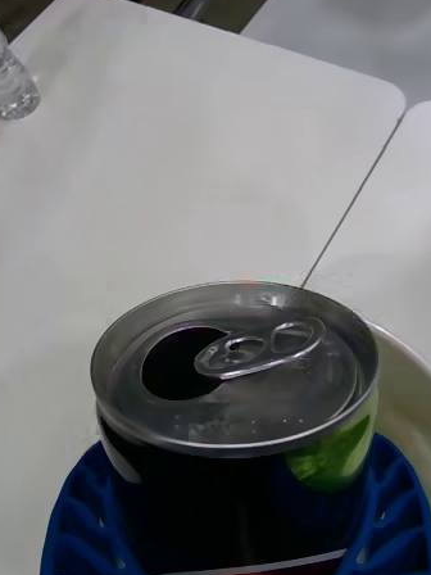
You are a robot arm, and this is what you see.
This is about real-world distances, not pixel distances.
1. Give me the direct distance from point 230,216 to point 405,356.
About 14.2 in.
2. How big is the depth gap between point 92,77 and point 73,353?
About 7.3 in.
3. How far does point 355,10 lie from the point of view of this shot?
About 80.0 in.
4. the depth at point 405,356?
About 10.6 in.
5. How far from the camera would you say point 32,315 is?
About 23.0 in.
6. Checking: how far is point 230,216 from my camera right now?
About 23.6 in.
